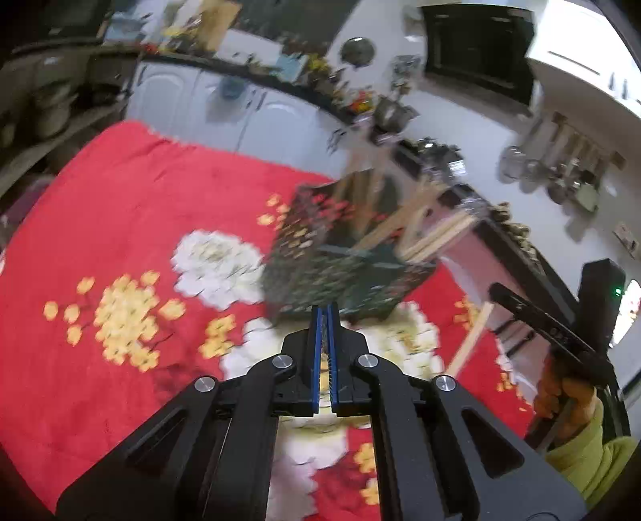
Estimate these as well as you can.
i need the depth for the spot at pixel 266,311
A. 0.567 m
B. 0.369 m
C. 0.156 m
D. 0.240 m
D

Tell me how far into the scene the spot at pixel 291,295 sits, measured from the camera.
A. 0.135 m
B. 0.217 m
B

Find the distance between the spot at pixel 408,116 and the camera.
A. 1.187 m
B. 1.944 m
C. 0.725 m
A

